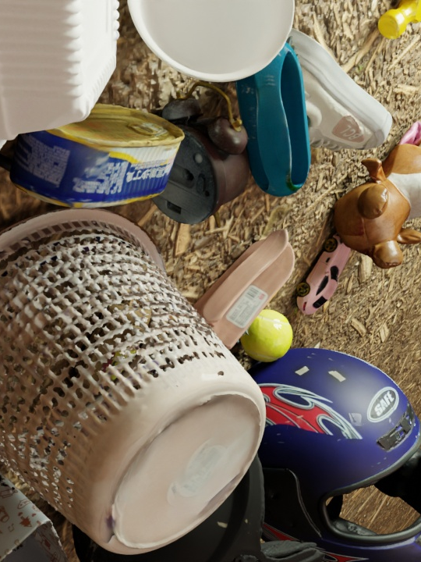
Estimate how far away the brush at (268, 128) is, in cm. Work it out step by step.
Edges: (269, 63), (288, 195)
Real size across the view ≈ 10.9 cm
Size in pixels = √((288 - 269)² + (195 - 63)²) = 133 px
Focal length ≈ 720 px
Distance from the camera = focal length × real size / size in pixels = 720 × 10.9 / 133 = 59.0 cm
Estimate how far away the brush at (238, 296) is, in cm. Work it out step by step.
Edges: (288, 235), (206, 322)
Real size across the view ≈ 13.3 cm
Size in pixels = √((288 - 206)² + (322 - 235)²) = 120 px
Distance from the camera = focal length × real size / size in pixels = 720 × 13.3 / 120 = 79.8 cm
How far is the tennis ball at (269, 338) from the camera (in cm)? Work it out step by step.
Edges: (285, 316), (253, 359)
Real size across the view ≈ 6.7 cm
Size in pixels = √((285 - 253)² + (359 - 316)²) = 54 px
Distance from the camera = focal length × real size / size in pixels = 720 × 6.7 / 54 = 89.3 cm
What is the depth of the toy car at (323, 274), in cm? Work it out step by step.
Edges: (343, 243), (302, 312)
Real size across the view ≈ 11.1 cm
Size in pixels = √((343 - 302)² + (312 - 243)²) = 80 px
Distance from the camera = focal length × real size / size in pixels = 720 × 11.1 / 80 = 99.9 cm
